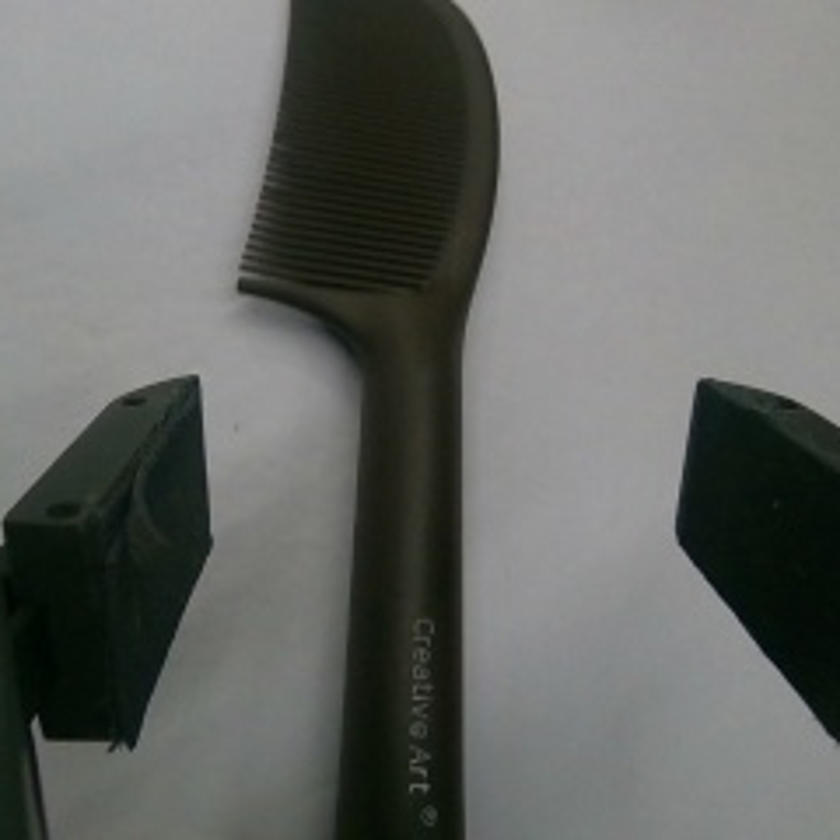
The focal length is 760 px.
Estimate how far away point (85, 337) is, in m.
0.142
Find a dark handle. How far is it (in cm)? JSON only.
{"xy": [400, 803], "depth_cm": 11.1}
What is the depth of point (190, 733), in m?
0.122
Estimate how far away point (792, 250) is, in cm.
20.1
